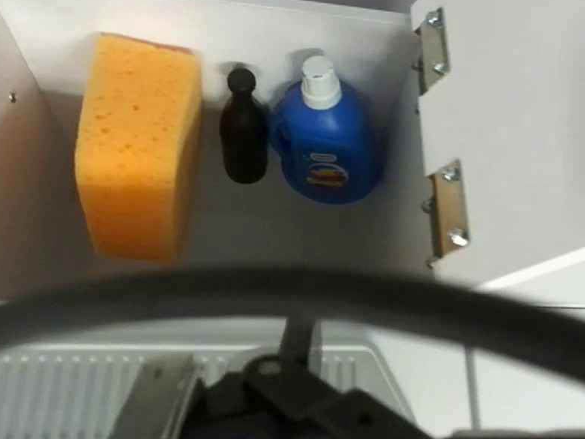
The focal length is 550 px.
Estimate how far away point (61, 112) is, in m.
0.380
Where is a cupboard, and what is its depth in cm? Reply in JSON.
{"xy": [232, 237], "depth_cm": 42.2}
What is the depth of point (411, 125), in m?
0.350
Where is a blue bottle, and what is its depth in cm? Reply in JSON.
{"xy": [330, 145], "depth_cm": 36.2}
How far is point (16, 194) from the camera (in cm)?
33.3
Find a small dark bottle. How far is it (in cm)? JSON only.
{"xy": [244, 132], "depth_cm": 37.3}
